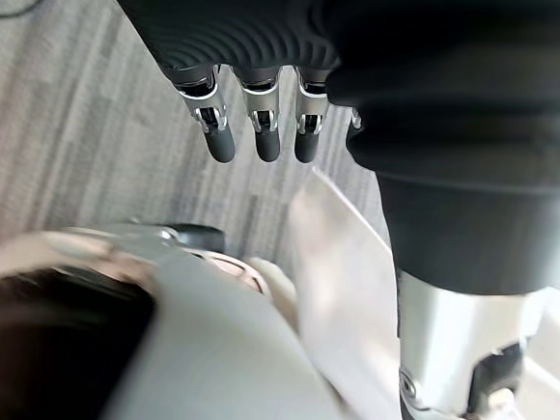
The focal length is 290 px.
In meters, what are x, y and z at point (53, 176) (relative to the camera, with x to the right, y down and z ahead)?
(-0.394, -0.058, 0.528)

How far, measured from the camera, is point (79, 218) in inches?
20.89

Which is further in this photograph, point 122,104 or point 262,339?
point 122,104

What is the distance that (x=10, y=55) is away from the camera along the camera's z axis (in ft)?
1.717

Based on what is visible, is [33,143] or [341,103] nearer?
[341,103]

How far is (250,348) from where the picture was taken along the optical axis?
18.5 cm

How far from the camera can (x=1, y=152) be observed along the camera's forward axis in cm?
51.3

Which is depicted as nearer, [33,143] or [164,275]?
[164,275]

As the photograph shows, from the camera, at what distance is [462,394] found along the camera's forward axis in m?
0.076

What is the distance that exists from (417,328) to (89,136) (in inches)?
24.65

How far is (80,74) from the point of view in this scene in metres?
0.549

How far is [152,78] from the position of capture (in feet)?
1.892

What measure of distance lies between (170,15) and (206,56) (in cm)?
1.5

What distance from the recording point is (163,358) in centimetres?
17.1

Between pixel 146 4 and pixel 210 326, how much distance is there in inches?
6.85

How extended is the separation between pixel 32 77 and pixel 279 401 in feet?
2.163

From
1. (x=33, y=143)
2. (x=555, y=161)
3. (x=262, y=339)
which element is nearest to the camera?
(x=555, y=161)

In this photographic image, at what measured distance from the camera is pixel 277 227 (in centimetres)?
61.3

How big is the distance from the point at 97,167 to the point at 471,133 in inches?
24.30

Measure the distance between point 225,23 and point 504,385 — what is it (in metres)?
0.115

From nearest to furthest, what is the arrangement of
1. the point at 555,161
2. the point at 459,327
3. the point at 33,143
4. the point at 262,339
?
the point at 555,161 → the point at 459,327 → the point at 262,339 → the point at 33,143

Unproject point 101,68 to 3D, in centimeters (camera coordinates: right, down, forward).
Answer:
(-32.8, -26.1, 55.8)

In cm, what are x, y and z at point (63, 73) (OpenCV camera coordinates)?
(-38.6, -24.3, 54.2)
